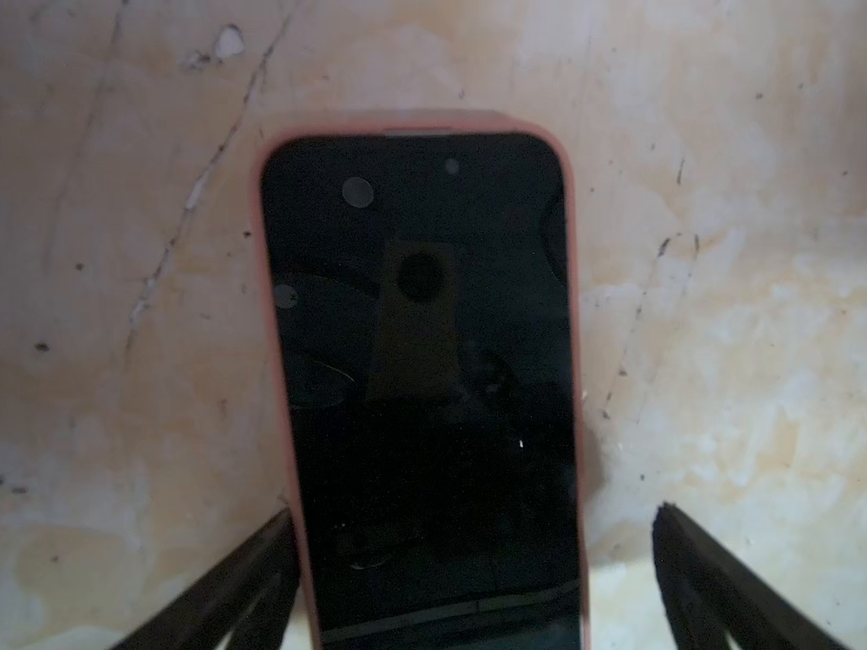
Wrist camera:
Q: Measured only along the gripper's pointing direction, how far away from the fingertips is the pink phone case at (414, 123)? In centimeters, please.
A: Along the tool axis, the pink phone case at (414, 123) sits beyond the tool tip by 4.3 cm.
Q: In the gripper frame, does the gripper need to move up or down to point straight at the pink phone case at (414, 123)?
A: In the gripper frame, pointing straight at the pink phone case at (414, 123) requires the gripper to move up.
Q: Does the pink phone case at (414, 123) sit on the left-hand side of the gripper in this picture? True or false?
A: True
